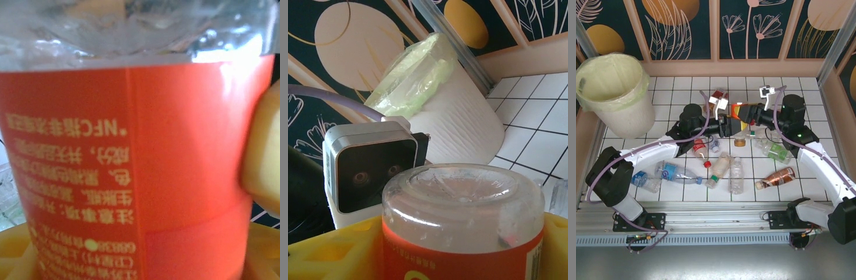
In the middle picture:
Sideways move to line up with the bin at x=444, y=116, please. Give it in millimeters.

28 millimeters left.

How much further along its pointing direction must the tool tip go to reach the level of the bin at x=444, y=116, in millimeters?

Approximately 399 millimeters.

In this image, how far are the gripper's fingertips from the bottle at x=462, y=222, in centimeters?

Approximately 4 centimeters.

